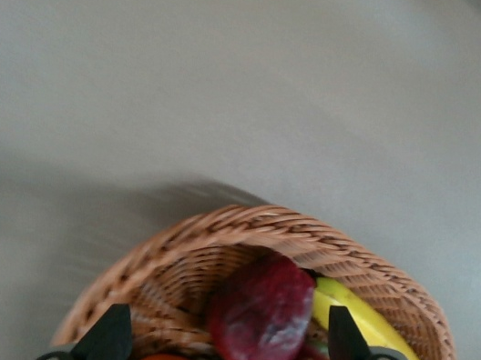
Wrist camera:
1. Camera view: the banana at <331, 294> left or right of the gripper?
For alignment with the banana at <331, 294>, the direction of travel is right.
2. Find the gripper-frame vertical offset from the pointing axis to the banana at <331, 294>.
For the arm to point straight at the banana at <331, 294>, its up/down shift in the gripper's frame is 1.1 in down.
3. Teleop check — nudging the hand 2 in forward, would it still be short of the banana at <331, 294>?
yep
